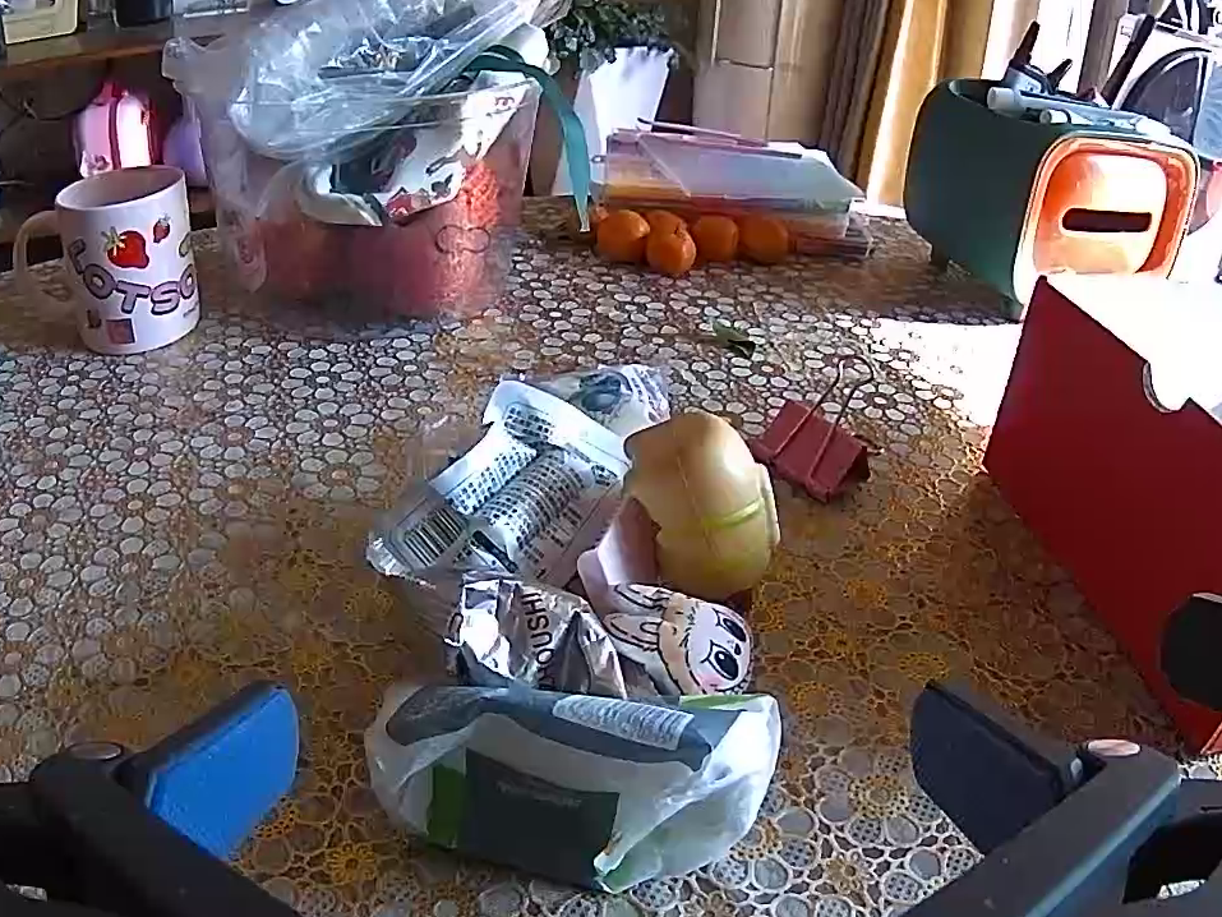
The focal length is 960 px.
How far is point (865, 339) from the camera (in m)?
0.59
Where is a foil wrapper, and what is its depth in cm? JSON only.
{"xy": [535, 639], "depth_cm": 27.7}
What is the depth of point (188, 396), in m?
0.48
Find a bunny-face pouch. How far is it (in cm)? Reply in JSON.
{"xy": [701, 645], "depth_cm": 31.9}
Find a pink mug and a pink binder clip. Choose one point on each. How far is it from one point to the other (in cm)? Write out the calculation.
Pink mug: at (127, 262), depth ≈ 48.8 cm
Pink binder clip: at (816, 447), depth ≈ 44.8 cm
Difference in the image plane ≈ 38.7 cm
Depth difference = 48.8 - 44.8 = 4.0 cm
Straight-line distance = √(difference in the image plane² + depth difference²) = √(38.7² + 4.0²) = 38.9 cm
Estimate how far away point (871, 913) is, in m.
0.26
